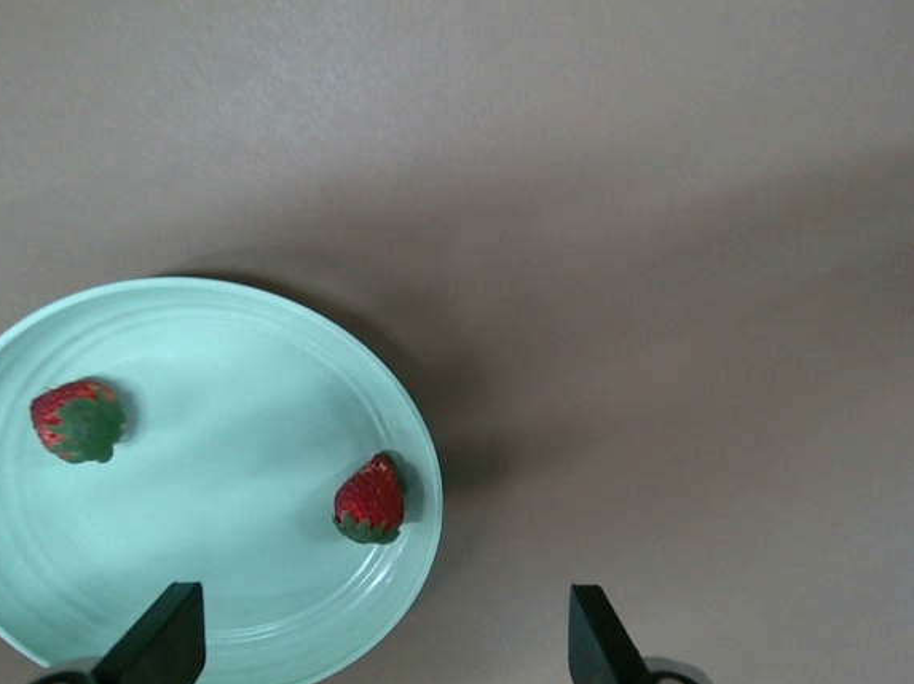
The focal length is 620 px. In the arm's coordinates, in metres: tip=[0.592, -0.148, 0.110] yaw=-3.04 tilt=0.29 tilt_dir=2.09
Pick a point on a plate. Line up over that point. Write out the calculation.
Plate: pixel (10, 581)
Spot straight below the gripper: (372, 424)
Offset right in the image ≈ -0.154 m
Offset up in the image ≈ -0.056 m
Image right, in the arm's axes = (cos(yaw), sin(yaw)) = (cos(-3.04), sin(-3.04)) = (-0.995, -0.101)
Image up, in the arm's axes = (-sin(yaw), cos(yaw)) = (0.101, -0.995)
Move = offset right × image right + offset up × image up = -0.154 × (-0.995, -0.101) + (-0.056) × (0.101, -0.995) = (0.148, 0.071) m
Target = tip + move = (0.592, -0.148) + (0.148, 0.071) = (0.740, -0.077) m
Length of the move = √(0.148² + 0.071²) = 0.164 m
Lined up before the move (within 0.02 m)? 0.164 ≥ 0.02, so no
